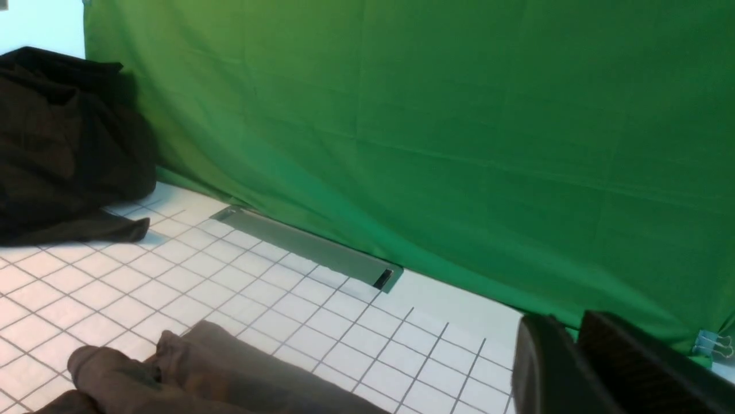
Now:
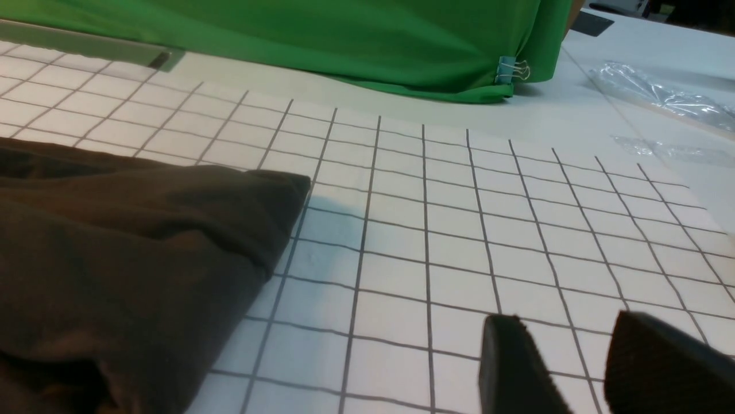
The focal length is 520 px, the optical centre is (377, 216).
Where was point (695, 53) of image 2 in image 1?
out of view
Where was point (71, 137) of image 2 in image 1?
[312, 360]
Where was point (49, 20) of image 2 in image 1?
[311, 230]
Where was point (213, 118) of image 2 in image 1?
[417, 353]
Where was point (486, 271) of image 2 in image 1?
out of view
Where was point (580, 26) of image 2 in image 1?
out of view
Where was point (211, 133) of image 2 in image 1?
[413, 372]
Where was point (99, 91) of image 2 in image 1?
[337, 310]
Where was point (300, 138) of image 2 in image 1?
[487, 390]
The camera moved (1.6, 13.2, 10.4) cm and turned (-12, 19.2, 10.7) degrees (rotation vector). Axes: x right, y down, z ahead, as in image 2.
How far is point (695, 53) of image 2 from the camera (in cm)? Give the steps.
Same point in image 1: out of view, so can't triangulate
Estimated depth ≈ 97.9 cm
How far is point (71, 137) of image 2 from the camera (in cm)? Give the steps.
Same point in image 1: (312, 360)
Lens distortion: small
Without the rotation = (312, 360) rotated by (12, -19.2, -10.7) degrees = (147, 282)
Parallax in y = 282 − 137 = 145 px
Pixels from centre = 282 − 216 = 66 px
Depth = (focal length × move down − pixels from centre × move ahead) / parallax = (520 × 13.2 − 66 × 10.4) / 145 = (6864 − 686.4) / 145 = 6177.6 / 145 = 42.6 cm
